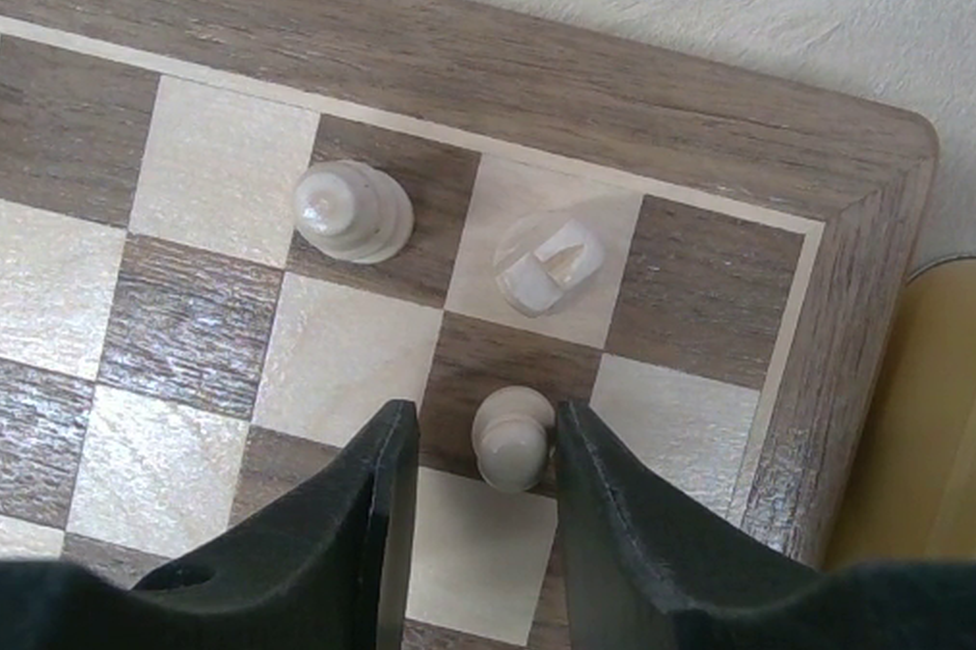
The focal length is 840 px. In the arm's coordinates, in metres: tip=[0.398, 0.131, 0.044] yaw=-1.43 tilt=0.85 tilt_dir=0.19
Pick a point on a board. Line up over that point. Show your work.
Board: pixel (20, 348)
Going straight down, the gripper lands at: (485, 416)
Error right in the picture ≈ -0.088 m
Error up in the picture ≈ 0.011 m
Picture right, in the arm's axes = (cos(yaw), sin(yaw)) = (cos(-1.43), sin(-1.43)) = (0.140, -0.990)
Picture up, in the arm's axes = (-sin(yaw), cos(yaw)) = (0.990, 0.140)
Move = error right * picture right + error up * picture up = -0.088 * (0.140, -0.990) + 0.011 * (0.990, 0.140) = (-0.001, 0.089) m
Target = tip + move = (0.398, 0.131) + (-0.001, 0.089) = (0.397, 0.220) m
Distance to move = sqrt((-0.001)^2 + 0.089^2) = 0.089 m
Lined up already (within 0.02 m)? 0.089 >= 0.02, so no
